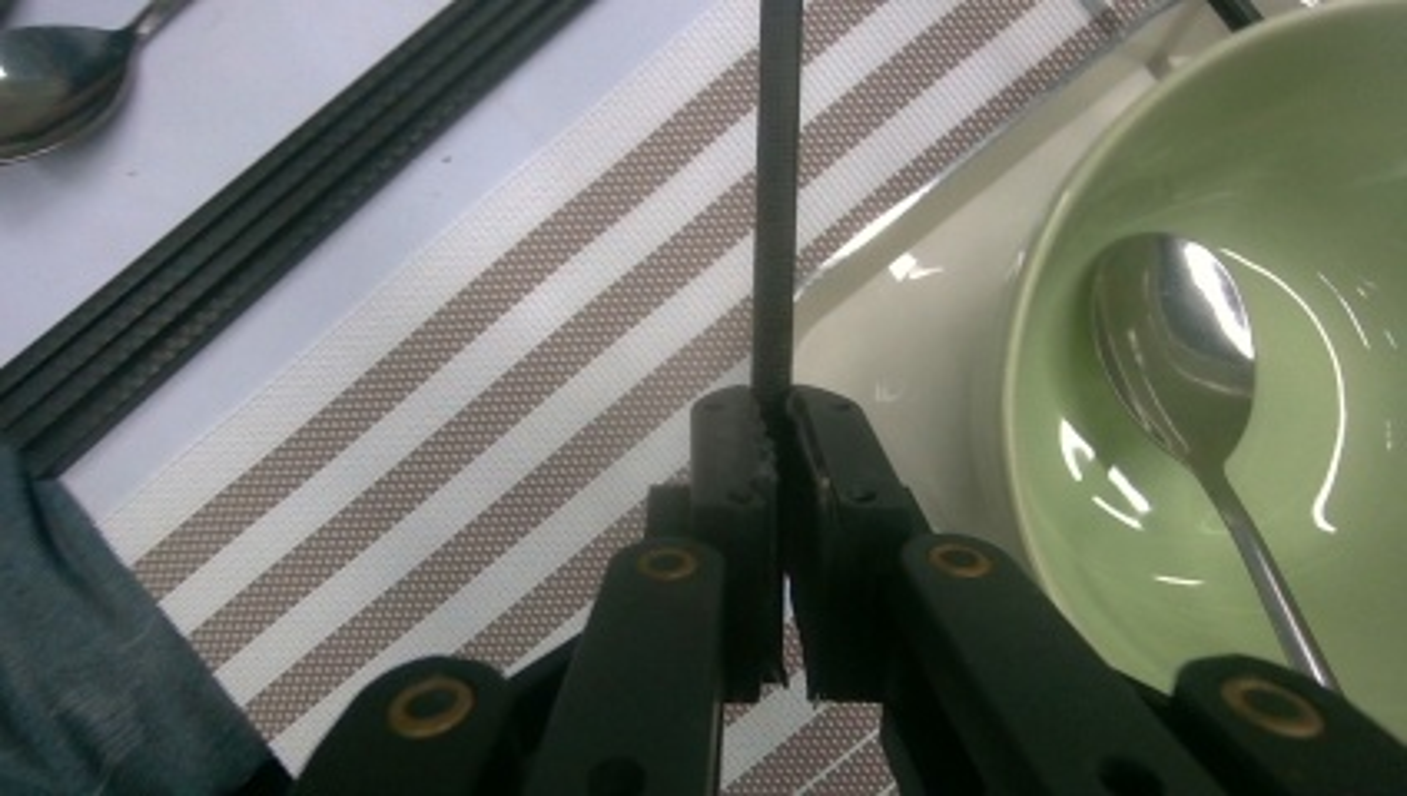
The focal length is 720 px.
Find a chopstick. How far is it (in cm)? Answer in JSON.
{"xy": [114, 349], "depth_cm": 17.7}
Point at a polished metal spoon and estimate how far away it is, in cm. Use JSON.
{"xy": [1176, 346], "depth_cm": 14.0}
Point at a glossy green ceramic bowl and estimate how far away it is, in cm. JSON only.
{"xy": [1252, 157], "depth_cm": 13.7}
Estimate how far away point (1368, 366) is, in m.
0.154
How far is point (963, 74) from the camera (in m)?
0.171
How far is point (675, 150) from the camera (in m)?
0.174
